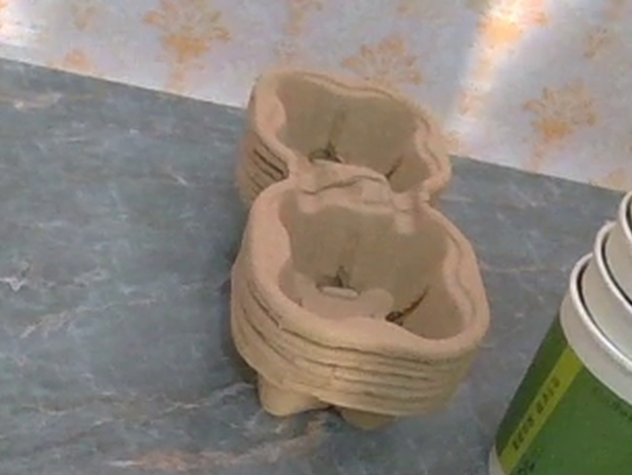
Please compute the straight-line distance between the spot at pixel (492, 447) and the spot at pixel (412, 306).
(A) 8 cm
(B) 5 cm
A
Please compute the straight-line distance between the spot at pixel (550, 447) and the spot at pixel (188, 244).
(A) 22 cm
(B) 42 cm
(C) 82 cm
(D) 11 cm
A
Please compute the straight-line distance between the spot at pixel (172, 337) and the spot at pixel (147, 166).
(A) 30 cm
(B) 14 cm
B
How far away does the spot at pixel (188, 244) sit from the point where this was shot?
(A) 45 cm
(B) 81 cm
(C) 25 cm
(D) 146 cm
A
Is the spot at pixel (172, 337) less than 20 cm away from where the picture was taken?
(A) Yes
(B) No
B
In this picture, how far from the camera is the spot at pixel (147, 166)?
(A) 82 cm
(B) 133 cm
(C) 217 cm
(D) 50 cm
D
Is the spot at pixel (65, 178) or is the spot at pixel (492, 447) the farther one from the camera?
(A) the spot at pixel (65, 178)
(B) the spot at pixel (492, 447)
A
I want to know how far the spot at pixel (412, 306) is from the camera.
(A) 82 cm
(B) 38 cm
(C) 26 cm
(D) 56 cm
B
